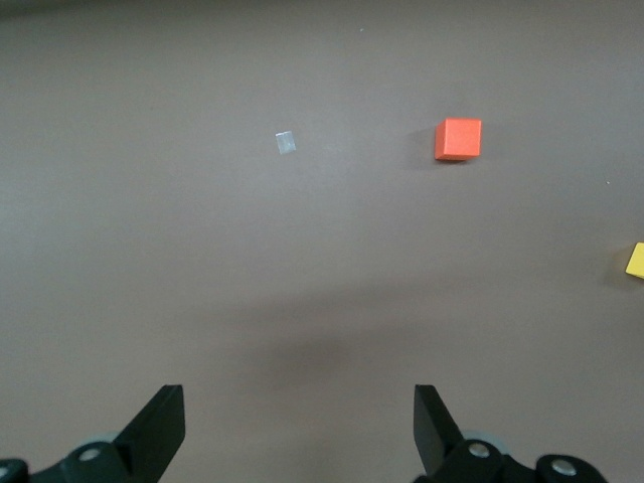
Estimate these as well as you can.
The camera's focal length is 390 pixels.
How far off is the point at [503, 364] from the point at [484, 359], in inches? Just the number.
1.2
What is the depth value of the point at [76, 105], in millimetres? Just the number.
569
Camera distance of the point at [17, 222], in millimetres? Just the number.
587
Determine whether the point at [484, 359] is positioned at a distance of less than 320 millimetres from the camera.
No.
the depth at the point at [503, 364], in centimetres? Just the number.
60.6
